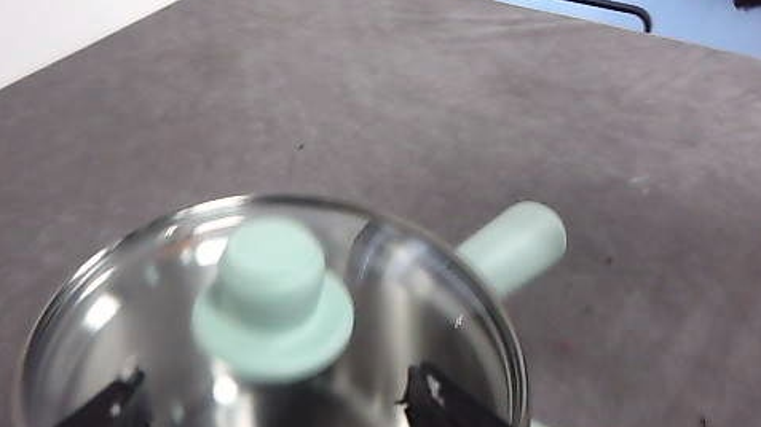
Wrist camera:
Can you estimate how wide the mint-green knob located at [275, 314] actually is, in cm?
4.4

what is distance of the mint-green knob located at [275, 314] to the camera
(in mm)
208

